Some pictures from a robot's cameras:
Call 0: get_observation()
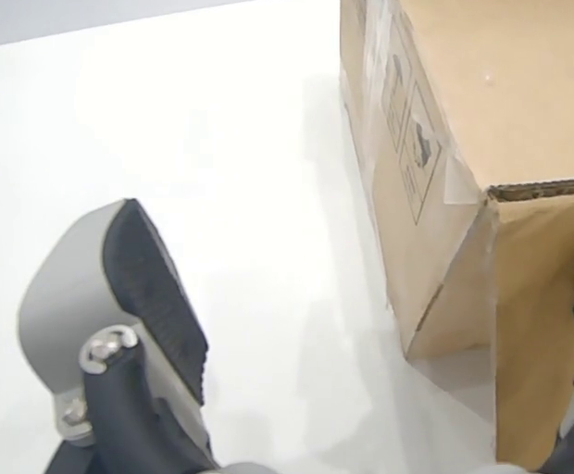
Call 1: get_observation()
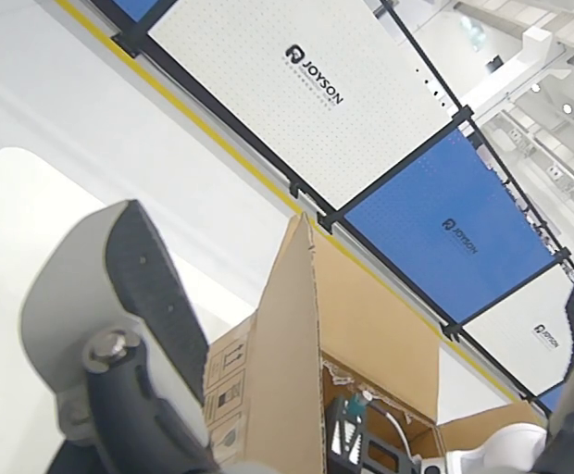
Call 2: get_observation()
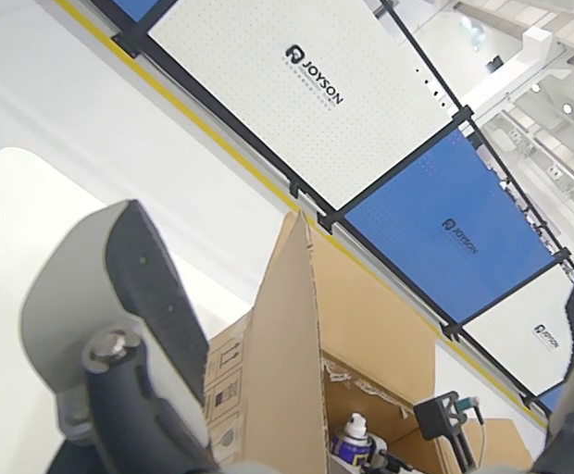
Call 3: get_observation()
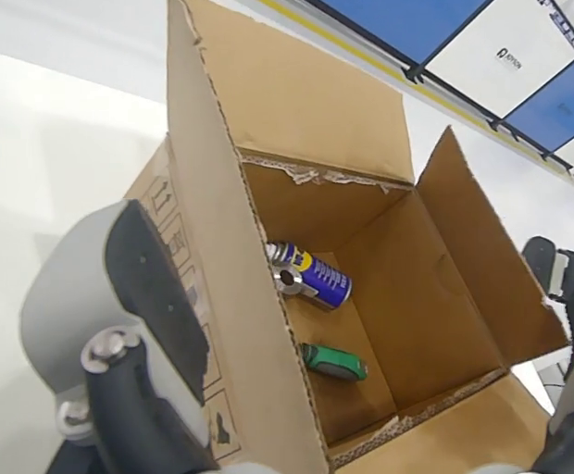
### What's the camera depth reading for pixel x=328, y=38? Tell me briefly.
It's roughly 2.701 meters from the lens.

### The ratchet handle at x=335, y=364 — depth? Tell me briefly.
I'd say 0.453 meters.

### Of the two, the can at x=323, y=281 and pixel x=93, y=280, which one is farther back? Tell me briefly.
The can at x=323, y=281 is further.

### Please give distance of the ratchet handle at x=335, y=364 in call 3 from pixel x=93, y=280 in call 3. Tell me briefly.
Best guess: 0.391 meters.

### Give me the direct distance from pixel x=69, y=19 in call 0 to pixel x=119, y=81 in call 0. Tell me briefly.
That's roughly 1.384 meters.

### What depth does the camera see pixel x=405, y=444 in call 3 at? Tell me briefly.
About 0.287 meters.

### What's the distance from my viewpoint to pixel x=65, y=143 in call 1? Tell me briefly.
Roughly 1.649 meters.

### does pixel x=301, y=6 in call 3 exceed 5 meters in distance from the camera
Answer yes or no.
No.

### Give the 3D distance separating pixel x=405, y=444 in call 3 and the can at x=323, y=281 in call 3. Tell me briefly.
Best guess: 0.234 meters.

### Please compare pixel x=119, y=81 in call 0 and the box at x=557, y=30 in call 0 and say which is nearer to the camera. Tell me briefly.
Looks like the box at x=557, y=30 in call 0.

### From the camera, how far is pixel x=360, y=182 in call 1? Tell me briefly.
That's 2.690 meters.

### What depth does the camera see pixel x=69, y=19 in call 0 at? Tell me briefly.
I'd say 1.506 meters.

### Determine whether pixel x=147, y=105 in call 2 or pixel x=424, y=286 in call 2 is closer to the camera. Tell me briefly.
Pixel x=147, y=105 in call 2 is closest.

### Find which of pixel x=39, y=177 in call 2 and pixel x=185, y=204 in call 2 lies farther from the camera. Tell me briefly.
Probably pixel x=185, y=204 in call 2.

